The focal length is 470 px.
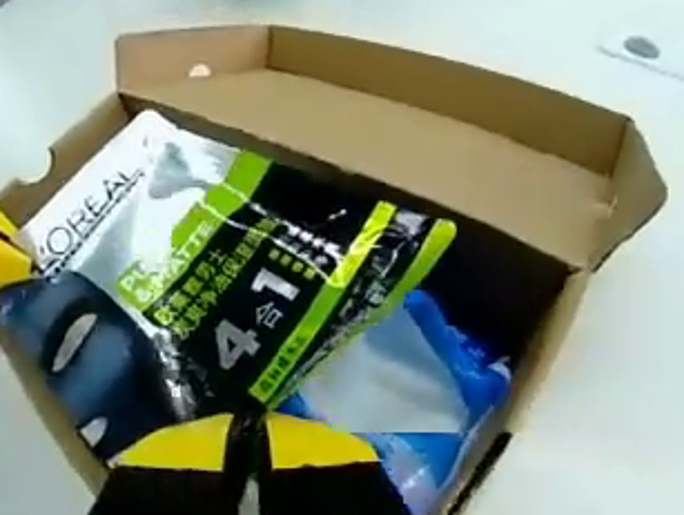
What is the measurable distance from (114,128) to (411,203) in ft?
0.70

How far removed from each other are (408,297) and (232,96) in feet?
0.59

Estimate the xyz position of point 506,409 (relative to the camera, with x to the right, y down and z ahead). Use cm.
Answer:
(5.3, 4.8, 13.7)

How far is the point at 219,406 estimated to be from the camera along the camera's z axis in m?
0.13

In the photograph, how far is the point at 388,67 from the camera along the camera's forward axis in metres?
0.32

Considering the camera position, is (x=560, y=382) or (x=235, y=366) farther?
(x=560, y=382)

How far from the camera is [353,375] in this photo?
0.18 meters

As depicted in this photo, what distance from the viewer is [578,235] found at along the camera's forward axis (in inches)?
6.65

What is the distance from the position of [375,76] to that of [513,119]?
10.9 centimetres

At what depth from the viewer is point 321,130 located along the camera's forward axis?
0.792 feet

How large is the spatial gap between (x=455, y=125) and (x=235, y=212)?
0.605ft

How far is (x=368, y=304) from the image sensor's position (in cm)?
14.0

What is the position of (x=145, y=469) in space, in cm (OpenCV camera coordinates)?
(-3.6, 4.2, 7.9)

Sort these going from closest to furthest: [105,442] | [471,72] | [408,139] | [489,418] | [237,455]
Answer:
1. [237,455]
2. [105,442]
3. [489,418]
4. [408,139]
5. [471,72]

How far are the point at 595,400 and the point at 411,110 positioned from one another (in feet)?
0.72

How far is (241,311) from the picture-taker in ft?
0.48

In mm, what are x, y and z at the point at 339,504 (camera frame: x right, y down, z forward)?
(1, 43, 74)

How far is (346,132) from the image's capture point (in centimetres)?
24.4

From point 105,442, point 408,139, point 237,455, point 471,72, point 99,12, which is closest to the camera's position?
point 237,455

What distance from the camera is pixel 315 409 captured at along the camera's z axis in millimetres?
166

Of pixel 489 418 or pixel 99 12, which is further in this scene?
pixel 99 12

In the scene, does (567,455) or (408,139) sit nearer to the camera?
(567,455)

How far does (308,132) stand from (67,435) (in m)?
0.18
